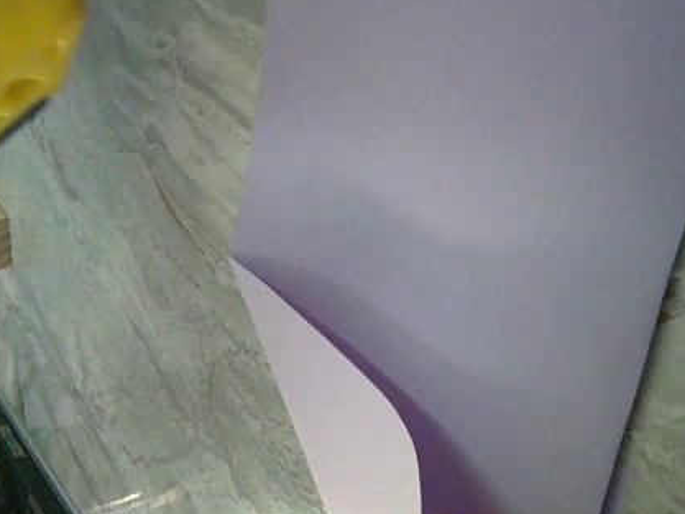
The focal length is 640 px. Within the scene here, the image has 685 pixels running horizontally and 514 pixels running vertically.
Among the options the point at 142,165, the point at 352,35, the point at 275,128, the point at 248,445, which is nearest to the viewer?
the point at 352,35

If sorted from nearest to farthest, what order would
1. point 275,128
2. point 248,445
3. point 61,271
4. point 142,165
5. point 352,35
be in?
1. point 352,35
2. point 275,128
3. point 248,445
4. point 142,165
5. point 61,271

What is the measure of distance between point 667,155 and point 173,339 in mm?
162

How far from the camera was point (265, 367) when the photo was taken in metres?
0.16

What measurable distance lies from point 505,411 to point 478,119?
0.149 feet

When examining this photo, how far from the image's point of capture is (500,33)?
0.09 meters

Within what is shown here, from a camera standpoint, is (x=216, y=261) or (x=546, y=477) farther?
(x=216, y=261)

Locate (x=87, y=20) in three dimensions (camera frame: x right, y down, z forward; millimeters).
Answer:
(-81, -76, 223)

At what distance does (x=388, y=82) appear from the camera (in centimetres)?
11.2

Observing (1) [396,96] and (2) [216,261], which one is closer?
(1) [396,96]

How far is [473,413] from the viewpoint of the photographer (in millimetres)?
102

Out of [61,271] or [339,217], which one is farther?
[61,271]

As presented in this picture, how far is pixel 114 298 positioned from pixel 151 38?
3.83 inches

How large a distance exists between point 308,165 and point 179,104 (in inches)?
2.35

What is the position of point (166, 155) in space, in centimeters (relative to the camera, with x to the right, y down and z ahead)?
(-4.8, -2.8, 18.8)

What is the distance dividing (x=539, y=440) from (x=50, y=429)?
32.9cm

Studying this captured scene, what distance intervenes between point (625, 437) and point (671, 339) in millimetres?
16

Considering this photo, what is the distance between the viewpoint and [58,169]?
27.2 cm

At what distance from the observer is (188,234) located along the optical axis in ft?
0.61

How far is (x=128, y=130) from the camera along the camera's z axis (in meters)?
0.21

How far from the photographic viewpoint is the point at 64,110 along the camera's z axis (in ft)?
0.84

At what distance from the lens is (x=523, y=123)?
91mm

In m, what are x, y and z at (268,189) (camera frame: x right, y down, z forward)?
(-0.016, -0.015, 0.146)
